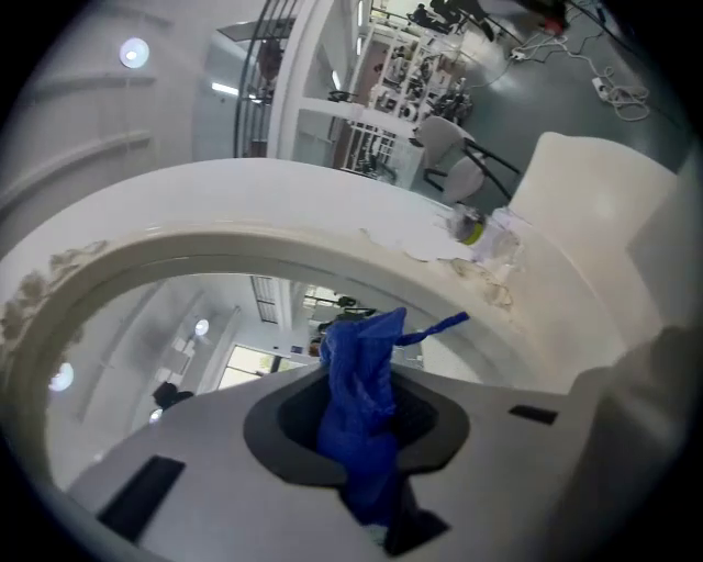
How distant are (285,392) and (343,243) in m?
0.17

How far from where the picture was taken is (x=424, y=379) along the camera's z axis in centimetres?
7.5

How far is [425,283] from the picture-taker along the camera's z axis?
17.8 cm

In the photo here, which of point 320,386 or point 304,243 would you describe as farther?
point 304,243

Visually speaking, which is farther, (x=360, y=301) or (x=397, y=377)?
(x=360, y=301)

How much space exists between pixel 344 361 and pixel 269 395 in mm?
40

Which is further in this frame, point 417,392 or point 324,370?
point 324,370

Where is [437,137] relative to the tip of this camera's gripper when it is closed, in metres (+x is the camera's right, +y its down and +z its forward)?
(0.612, -1.076, 0.781)

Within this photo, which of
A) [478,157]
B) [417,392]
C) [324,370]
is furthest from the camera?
[478,157]

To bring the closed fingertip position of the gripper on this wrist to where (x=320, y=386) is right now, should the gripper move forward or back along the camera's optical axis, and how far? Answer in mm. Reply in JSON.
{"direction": "back", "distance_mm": 32}

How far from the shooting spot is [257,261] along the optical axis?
19.2 centimetres

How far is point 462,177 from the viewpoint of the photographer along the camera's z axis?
902 mm

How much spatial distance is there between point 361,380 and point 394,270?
0.423 ft

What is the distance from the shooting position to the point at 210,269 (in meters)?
0.18

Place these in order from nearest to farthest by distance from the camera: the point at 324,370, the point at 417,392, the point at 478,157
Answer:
the point at 417,392 < the point at 324,370 < the point at 478,157

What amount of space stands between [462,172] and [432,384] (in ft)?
4.45

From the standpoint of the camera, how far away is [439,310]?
0.591 feet

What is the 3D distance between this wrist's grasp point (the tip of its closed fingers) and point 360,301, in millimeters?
114

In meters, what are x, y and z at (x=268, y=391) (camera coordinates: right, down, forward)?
(-0.039, 0.052, 0.065)

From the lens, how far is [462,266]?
263 mm

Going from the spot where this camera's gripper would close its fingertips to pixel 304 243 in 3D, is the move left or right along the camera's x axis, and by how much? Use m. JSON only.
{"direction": "left", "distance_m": 0.060}

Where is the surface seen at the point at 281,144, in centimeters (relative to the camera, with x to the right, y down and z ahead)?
(-116.5, -231.2, 223.5)

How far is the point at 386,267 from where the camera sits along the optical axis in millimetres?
184

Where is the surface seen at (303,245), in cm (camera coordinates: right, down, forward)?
(-5.3, -4.0, 18.2)

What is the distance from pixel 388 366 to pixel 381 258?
0.13 metres

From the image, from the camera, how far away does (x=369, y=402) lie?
0.07 metres

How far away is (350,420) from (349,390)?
1.5cm
